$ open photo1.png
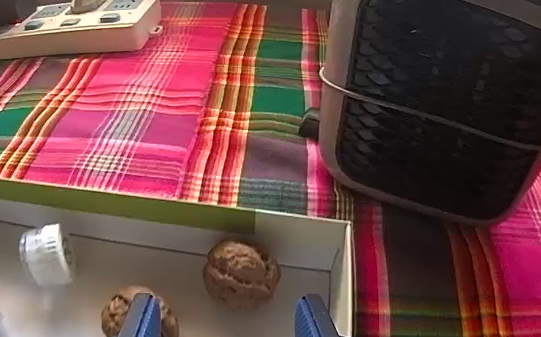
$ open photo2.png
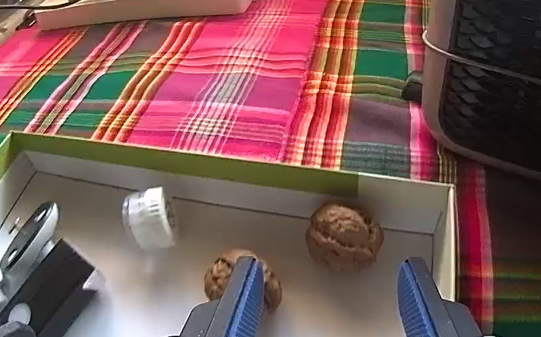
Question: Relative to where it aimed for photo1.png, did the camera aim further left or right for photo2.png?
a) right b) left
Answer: b

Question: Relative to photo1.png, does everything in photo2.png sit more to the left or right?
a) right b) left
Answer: a

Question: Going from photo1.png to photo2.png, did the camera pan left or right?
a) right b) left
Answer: b

